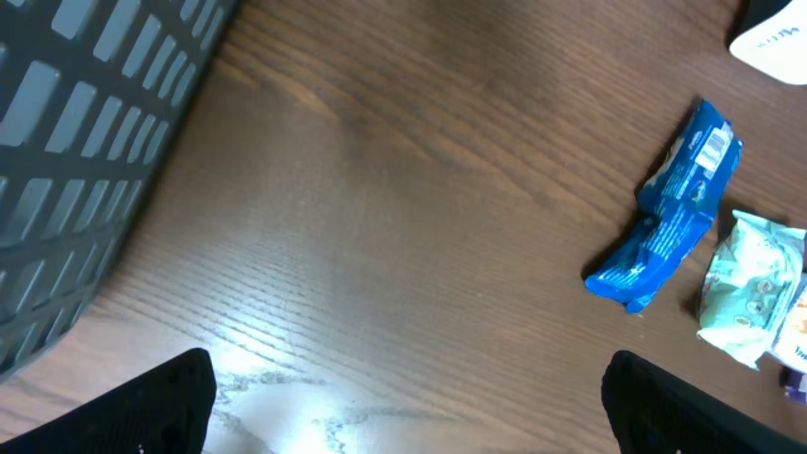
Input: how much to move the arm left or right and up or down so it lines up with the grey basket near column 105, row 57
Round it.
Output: Left: 12 cm, up: 6 cm.
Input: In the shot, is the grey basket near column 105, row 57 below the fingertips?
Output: No.
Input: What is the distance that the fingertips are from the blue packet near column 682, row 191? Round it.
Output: About 30 cm.
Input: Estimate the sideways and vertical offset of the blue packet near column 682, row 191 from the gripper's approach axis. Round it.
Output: Right: 20 cm, down: 4 cm.
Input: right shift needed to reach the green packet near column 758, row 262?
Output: Yes.
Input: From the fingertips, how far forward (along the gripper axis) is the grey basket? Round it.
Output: About 11 cm.
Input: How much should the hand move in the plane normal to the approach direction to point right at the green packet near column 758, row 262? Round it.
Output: Right: 28 cm, down: 9 cm.
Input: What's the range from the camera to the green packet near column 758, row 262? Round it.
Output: About 32 cm.
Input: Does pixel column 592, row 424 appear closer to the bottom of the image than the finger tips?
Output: Yes.
